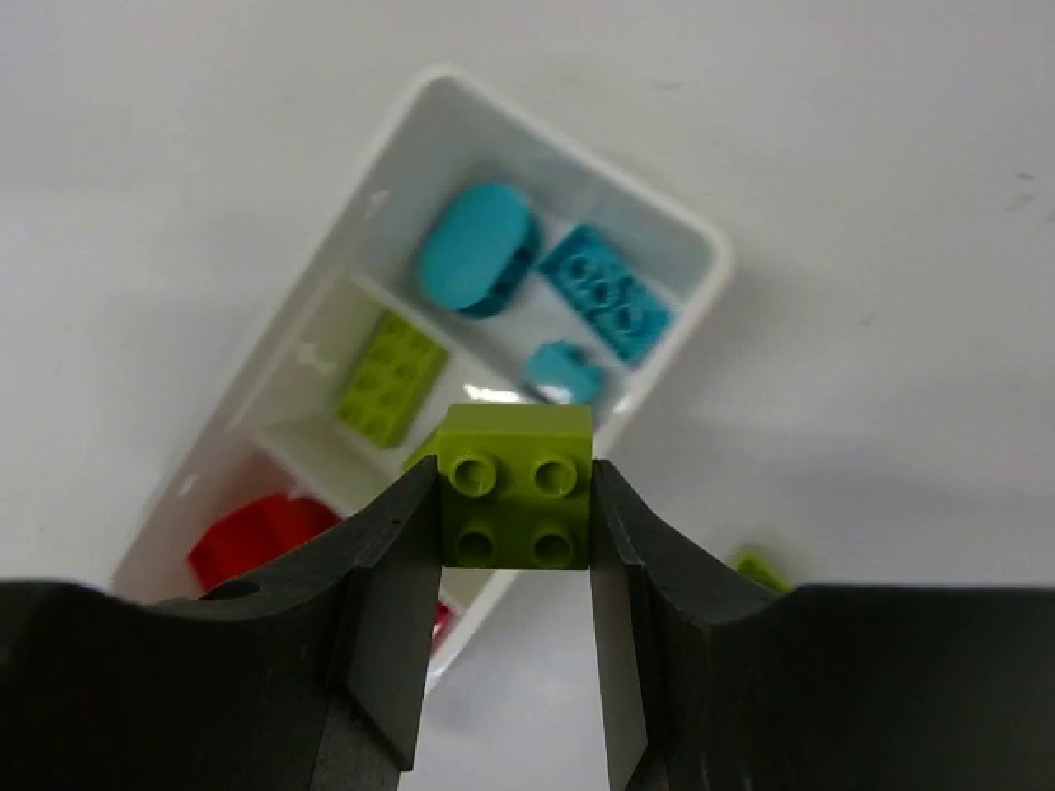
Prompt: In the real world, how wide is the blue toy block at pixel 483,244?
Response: 1.9 in

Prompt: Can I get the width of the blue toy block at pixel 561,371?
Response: 1.3 in

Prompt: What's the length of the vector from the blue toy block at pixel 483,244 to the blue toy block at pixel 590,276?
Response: 2.0 in

